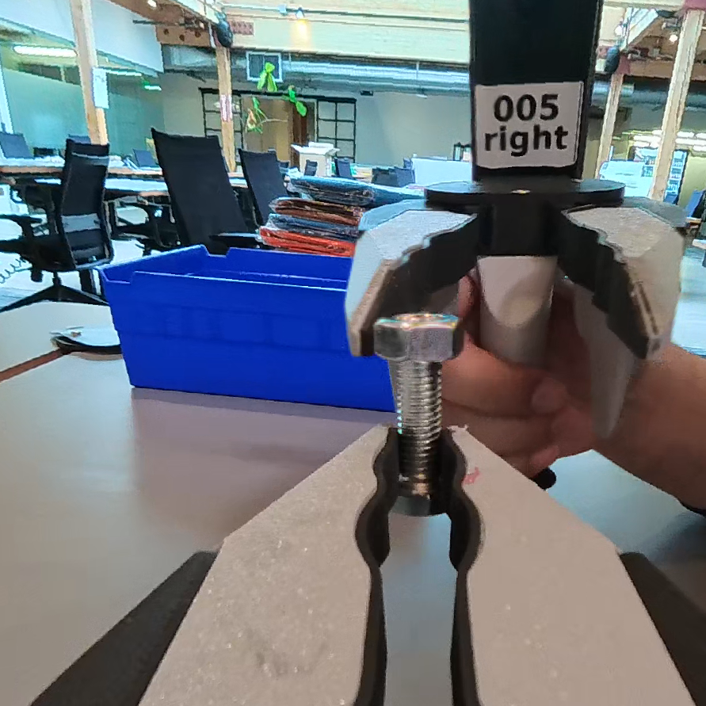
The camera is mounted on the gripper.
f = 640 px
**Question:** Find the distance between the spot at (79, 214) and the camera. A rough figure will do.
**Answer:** About 401 cm

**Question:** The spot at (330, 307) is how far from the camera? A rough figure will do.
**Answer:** About 54 cm

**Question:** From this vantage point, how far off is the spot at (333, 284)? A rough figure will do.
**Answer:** About 75 cm

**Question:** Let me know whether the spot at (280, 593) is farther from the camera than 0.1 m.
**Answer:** No

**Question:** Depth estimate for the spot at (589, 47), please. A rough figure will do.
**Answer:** About 24 cm

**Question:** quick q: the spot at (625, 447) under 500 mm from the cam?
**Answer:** Yes

